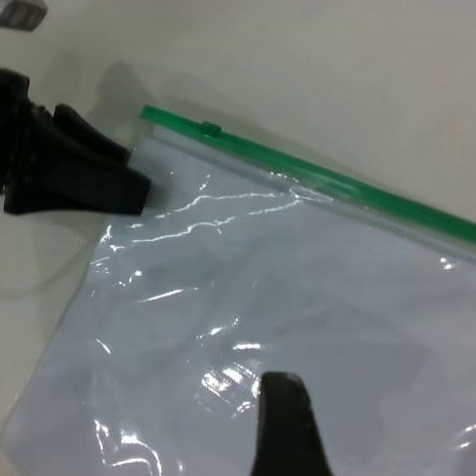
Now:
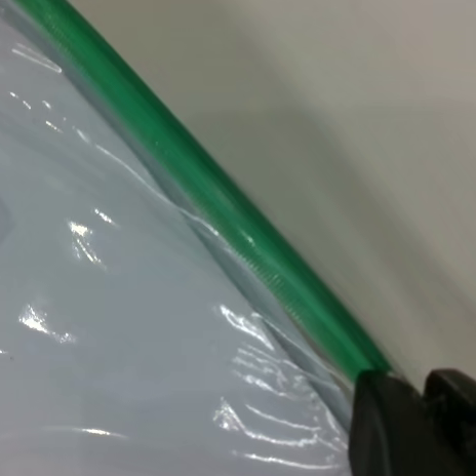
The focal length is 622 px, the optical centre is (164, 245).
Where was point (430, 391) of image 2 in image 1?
on the gripper
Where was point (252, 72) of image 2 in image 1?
out of view
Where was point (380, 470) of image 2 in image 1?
on the gripper
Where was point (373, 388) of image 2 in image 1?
on the gripper
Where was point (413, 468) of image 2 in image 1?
on the gripper
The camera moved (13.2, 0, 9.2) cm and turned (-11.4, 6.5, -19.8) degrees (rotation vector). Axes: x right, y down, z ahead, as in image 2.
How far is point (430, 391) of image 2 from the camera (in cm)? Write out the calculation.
Match in image 1: it moves with the camera, so can't triangulate
Depth ≈ 12.5 cm
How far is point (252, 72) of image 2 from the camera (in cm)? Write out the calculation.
Match in image 1: out of view, so can't triangulate
Depth ≈ 16.8 cm
